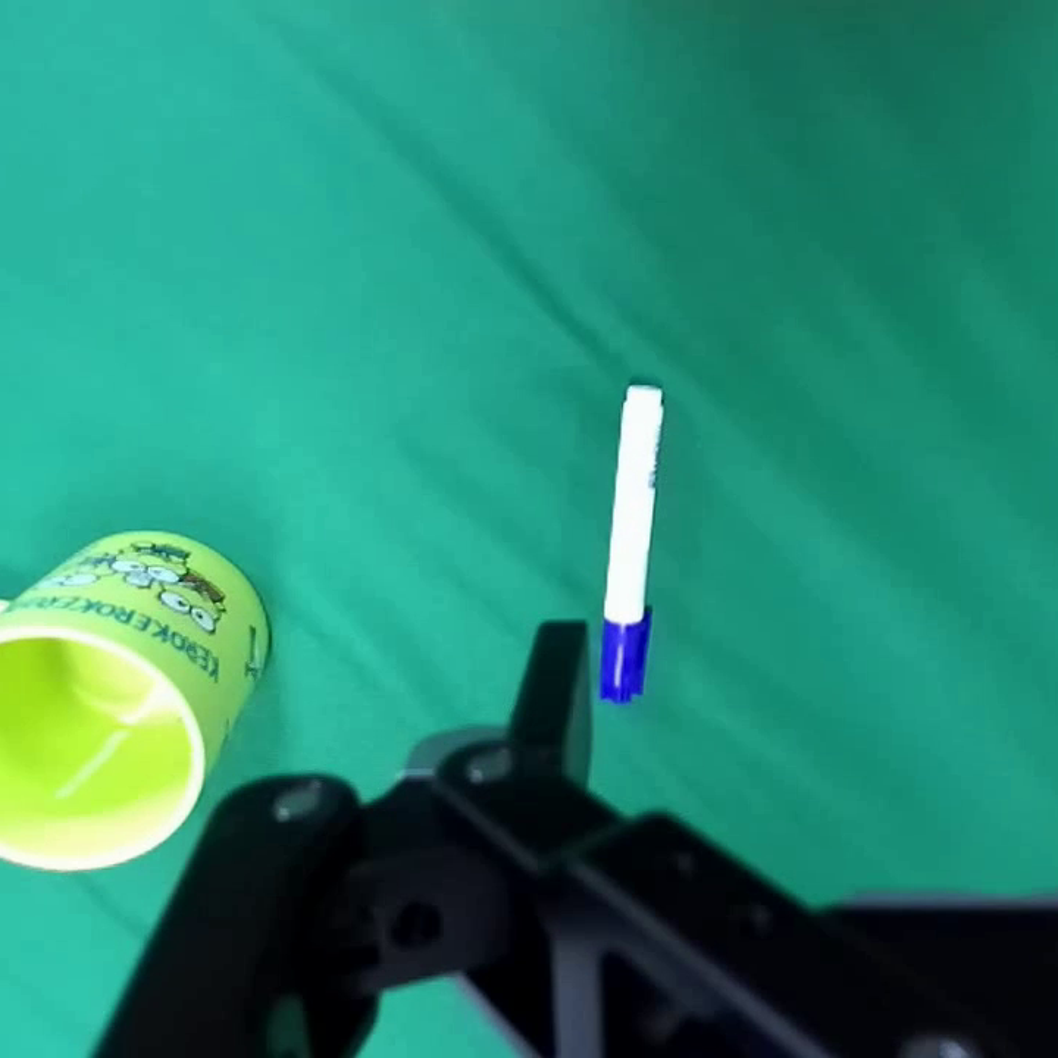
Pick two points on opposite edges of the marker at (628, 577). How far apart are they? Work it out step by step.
Physical size ≈ 13.1 cm
Opposite edges: (621, 703), (640, 386)
Apparent size = sqrt((640 - 621)^2 + (703 - 386)^2) = 318 px
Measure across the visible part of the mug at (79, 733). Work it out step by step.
Physical size ≈ 9.4 cm
Opposite edges: (28, 588), (124, 859)
Apparent size = sqrt((124 - 28)^2 + (859 - 588)^2) = 288 px
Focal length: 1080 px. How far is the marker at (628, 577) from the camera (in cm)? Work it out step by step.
Depth = focal length * physical size / apparent size = 1080 * 13.1 / 318 = 44.5 cm
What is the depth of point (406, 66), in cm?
37.2
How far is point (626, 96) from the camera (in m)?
0.385
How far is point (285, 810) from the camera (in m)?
0.105
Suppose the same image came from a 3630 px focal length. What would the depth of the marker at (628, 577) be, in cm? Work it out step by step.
Depth = focal length * physical size / apparent size = 3630 * 13.1 / 318 = 149.5 cm
